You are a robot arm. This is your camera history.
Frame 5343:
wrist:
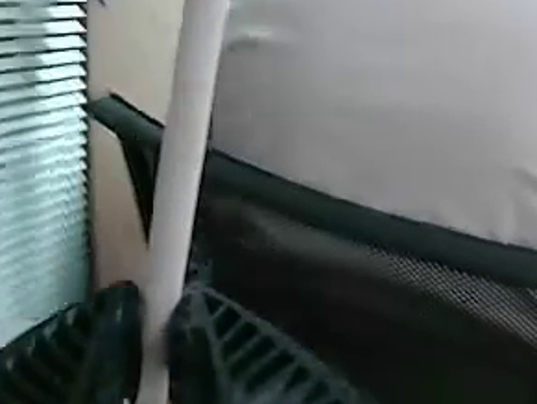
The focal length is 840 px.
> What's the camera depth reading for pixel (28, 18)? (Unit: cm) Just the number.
120.0
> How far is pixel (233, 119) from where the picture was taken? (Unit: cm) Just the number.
74.8
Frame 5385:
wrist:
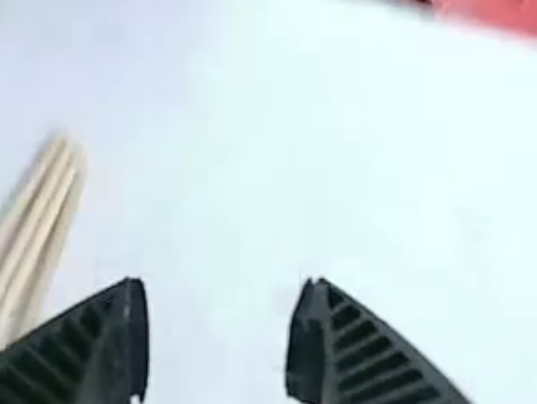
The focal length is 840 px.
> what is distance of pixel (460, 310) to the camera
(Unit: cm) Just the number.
37.2
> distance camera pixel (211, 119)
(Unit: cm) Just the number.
38.5
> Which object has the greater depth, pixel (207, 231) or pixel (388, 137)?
pixel (388, 137)
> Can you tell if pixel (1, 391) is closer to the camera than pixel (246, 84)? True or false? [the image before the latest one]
true
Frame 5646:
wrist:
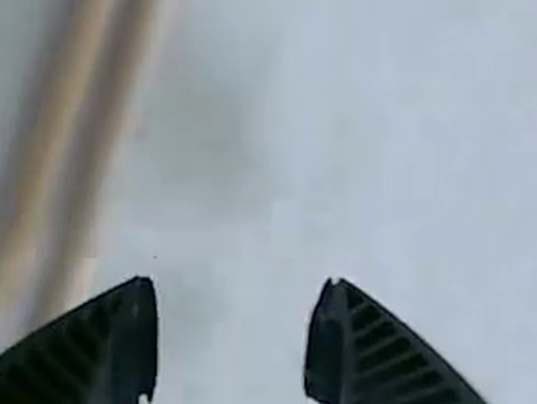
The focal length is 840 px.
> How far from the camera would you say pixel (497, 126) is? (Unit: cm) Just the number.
16.5
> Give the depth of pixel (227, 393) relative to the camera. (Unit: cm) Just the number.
16.5
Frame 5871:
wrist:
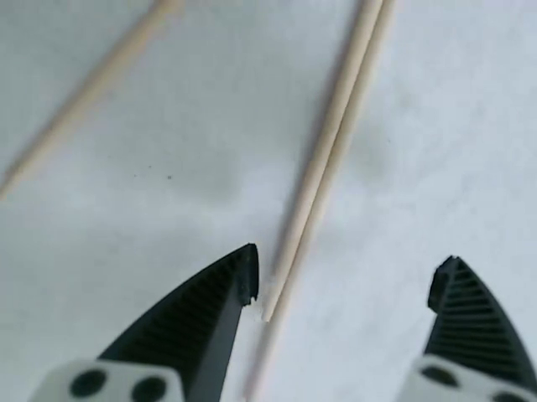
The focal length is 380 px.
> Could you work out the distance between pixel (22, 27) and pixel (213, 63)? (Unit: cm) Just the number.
7.0
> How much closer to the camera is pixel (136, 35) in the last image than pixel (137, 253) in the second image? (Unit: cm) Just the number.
19.3
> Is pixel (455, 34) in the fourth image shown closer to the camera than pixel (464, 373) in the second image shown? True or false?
true
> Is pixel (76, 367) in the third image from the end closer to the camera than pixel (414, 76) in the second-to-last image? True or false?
true
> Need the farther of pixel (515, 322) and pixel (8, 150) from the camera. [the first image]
pixel (8, 150)
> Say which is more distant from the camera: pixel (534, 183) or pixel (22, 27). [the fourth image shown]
pixel (534, 183)
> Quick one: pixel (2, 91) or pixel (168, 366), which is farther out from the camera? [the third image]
pixel (168, 366)
